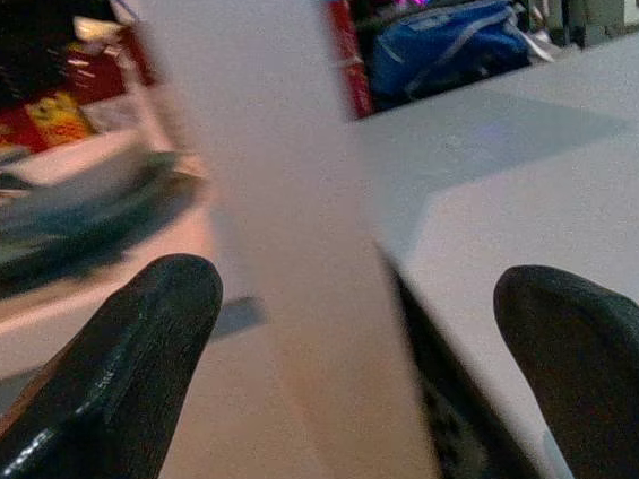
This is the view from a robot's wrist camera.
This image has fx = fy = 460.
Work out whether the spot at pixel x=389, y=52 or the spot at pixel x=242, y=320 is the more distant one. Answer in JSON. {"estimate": "spot at pixel x=389, y=52"}
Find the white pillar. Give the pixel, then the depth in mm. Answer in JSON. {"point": [261, 188], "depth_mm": 296}
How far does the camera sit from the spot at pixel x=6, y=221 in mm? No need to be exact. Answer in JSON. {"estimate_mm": 299}
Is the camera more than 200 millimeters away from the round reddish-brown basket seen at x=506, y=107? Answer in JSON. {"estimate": null}
